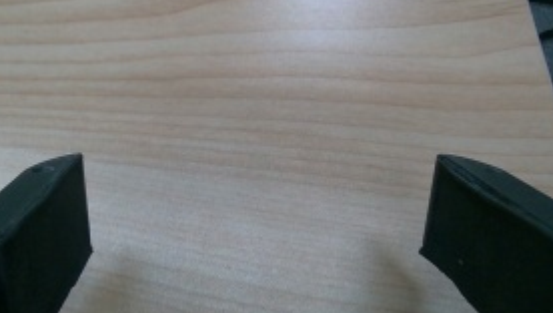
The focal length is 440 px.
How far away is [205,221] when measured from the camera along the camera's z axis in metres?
0.116

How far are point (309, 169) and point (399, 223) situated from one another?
0.028m

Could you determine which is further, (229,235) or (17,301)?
(229,235)

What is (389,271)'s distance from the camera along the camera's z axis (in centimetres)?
11.5

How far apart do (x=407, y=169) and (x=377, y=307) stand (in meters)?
0.041

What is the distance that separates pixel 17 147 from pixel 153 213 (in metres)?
0.048

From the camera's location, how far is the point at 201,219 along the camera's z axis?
0.117m

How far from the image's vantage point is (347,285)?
0.112 meters

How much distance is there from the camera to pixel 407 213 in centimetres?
12.4

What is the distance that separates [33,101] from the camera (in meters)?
0.130

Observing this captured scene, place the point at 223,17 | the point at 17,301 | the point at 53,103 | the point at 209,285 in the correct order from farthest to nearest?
the point at 223,17 > the point at 53,103 > the point at 209,285 > the point at 17,301

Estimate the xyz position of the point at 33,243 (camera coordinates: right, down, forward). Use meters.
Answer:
(-0.039, 0.014, 0.065)

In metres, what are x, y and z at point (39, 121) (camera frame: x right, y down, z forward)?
(-0.074, -0.011, 0.127)

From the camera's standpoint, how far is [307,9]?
0.532ft

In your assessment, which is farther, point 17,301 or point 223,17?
point 223,17

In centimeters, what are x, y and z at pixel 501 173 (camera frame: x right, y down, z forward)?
(4.2, 0.3, 8.7)

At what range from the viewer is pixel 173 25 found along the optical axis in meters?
0.153

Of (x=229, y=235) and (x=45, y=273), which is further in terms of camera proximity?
(x=229, y=235)

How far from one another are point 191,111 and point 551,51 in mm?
1344

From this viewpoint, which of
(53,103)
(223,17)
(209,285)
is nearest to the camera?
(209,285)

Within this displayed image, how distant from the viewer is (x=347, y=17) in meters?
0.161

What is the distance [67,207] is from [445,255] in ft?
0.256

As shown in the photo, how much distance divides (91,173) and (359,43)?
9.9cm
